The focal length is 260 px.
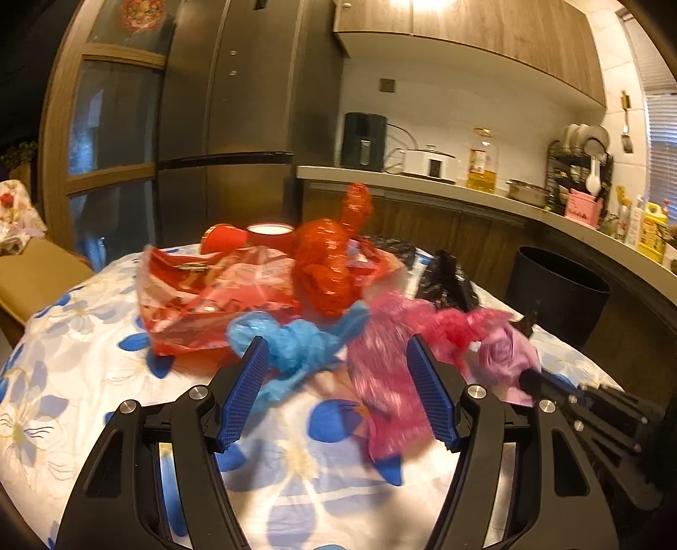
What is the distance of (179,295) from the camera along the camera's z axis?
17.4 cm

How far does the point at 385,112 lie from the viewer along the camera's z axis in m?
1.246

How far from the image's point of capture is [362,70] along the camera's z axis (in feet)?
3.833

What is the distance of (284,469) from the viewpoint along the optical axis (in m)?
0.120

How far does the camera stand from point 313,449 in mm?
137

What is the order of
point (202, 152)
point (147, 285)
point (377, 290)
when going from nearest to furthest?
1. point (147, 285)
2. point (377, 290)
3. point (202, 152)

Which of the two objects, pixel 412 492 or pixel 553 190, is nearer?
pixel 412 492

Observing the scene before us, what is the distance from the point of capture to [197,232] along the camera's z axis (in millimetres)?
1017

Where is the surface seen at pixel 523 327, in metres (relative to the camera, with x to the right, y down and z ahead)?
(0.157, 0.042, 0.176)

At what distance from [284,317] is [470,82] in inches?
64.65

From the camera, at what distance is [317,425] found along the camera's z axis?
15.5cm

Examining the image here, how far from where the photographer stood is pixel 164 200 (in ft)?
3.303

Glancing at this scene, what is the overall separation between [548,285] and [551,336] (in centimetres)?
8.1

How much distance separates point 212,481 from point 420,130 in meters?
1.557

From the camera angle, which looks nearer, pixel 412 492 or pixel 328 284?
pixel 412 492

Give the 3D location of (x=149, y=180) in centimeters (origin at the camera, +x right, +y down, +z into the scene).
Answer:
(-92.8, -47.8, 98.2)

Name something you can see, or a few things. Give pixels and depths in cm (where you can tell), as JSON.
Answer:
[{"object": "flat red printed wrapper", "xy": [211, 296], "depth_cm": 17.9}, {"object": "red mesh bag", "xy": [330, 262]}, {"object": "pink bag", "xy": [380, 381], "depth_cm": 14.1}, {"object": "knotted blue bag", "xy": [296, 342], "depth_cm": 17.3}]

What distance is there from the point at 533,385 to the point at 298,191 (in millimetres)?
979
